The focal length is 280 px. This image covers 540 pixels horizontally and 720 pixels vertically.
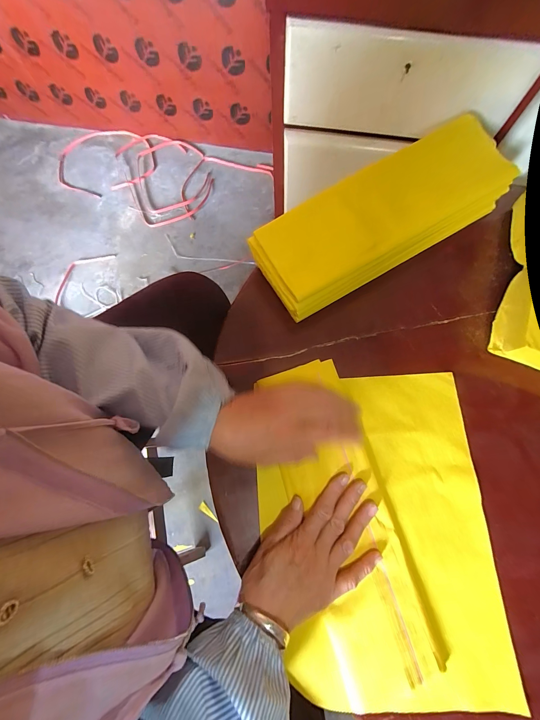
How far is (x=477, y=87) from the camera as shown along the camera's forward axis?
1.278 ft

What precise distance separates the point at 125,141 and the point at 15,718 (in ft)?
4.929

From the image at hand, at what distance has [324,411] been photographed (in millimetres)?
290

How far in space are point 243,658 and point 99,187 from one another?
1.399 m

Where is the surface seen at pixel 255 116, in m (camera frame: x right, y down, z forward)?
(-0.050, -0.848, 0.990)

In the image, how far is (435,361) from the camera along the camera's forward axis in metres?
0.385

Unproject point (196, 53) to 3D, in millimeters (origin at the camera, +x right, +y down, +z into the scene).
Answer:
(-218, -913, 844)

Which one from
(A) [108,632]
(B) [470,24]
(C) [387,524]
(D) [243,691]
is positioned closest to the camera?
(A) [108,632]

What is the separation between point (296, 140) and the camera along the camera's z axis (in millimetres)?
508

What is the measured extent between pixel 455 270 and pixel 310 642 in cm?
51.6

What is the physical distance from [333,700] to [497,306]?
517mm

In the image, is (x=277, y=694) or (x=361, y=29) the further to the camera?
(x=361, y=29)

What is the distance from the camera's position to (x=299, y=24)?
1.211 ft

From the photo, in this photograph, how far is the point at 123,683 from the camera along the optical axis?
18.4 centimetres

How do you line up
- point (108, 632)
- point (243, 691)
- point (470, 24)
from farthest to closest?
point (470, 24) → point (243, 691) → point (108, 632)

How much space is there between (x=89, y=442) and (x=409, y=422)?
13.89 inches

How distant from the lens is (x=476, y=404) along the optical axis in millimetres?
368

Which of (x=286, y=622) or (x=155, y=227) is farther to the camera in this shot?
(x=155, y=227)

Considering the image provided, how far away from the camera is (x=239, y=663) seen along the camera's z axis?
0.807 ft

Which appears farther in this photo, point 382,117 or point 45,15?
point 45,15

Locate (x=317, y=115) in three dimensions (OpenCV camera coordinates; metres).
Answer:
(0.078, -0.402, 0.467)

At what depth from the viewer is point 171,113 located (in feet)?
3.410

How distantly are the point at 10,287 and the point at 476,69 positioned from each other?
1.989 feet
